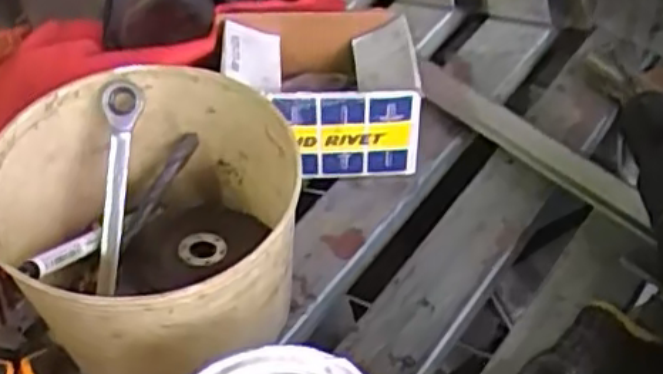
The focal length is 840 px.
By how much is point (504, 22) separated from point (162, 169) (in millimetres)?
298

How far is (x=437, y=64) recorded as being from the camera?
2.070ft

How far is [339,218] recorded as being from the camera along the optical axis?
21.27 inches

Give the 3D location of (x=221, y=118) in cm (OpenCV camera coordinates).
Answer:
(-6.3, -3.9, 47.9)

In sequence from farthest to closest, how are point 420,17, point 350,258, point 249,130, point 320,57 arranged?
point 420,17 > point 320,57 > point 350,258 > point 249,130

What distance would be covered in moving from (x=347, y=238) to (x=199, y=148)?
0.361ft

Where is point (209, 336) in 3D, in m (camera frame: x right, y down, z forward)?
(-0.062, 0.076, 0.423)

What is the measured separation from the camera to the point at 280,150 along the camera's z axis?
0.457 metres

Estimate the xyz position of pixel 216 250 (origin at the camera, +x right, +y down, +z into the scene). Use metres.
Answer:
(-0.067, 0.037, 0.490)

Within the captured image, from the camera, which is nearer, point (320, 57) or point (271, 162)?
point (271, 162)

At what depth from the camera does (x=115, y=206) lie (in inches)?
18.71

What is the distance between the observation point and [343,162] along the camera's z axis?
549mm

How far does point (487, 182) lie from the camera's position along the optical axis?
21.84 inches

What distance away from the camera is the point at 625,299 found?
0.503 metres

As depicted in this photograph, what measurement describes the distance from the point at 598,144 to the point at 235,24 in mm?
256

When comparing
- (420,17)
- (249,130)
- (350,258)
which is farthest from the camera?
(420,17)

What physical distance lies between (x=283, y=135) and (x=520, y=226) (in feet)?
0.571

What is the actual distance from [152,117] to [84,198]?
0.221ft

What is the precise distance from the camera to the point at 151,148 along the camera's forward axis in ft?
1.719

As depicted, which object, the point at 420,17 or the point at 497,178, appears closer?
the point at 497,178

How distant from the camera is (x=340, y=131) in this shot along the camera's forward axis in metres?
0.521

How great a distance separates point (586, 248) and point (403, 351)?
0.429 ft

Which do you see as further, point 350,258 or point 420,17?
point 420,17
